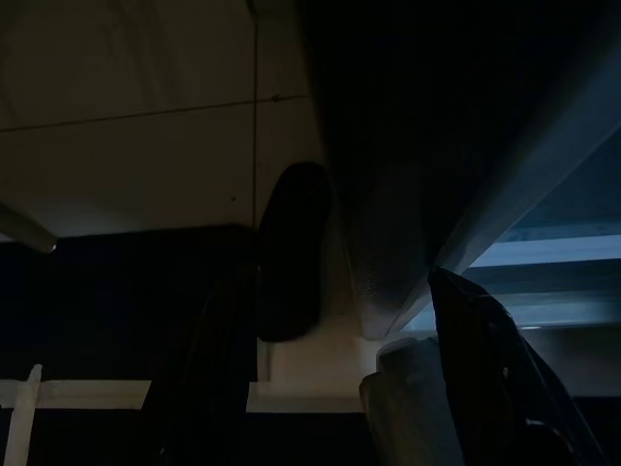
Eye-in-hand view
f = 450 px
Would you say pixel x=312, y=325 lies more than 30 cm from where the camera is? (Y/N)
Y.
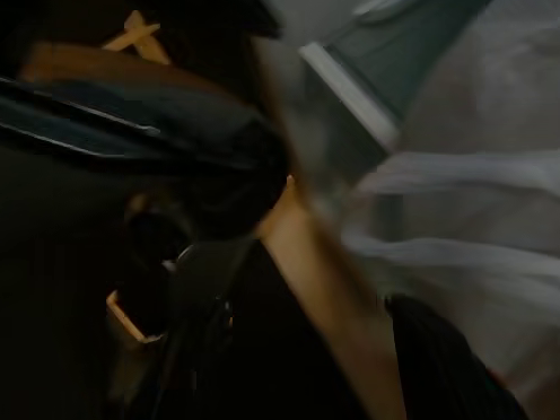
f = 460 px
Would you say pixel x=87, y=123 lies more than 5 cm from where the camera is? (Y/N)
Y.
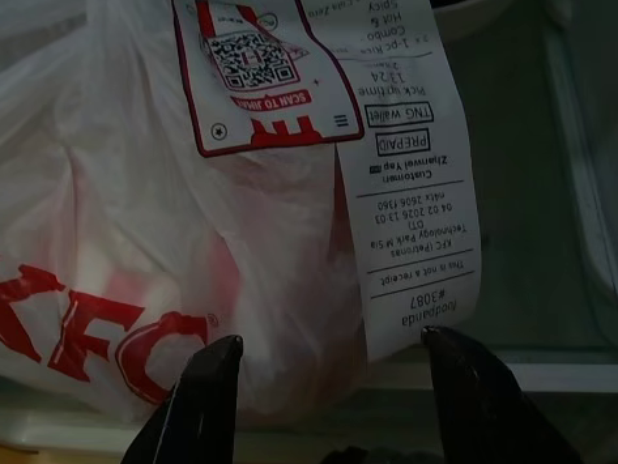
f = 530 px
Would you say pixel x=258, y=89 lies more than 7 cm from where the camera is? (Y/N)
Y.
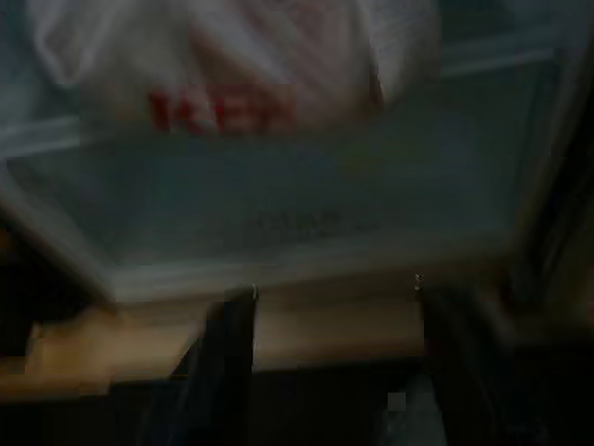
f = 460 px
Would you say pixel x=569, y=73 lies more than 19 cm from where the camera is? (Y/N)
Y.
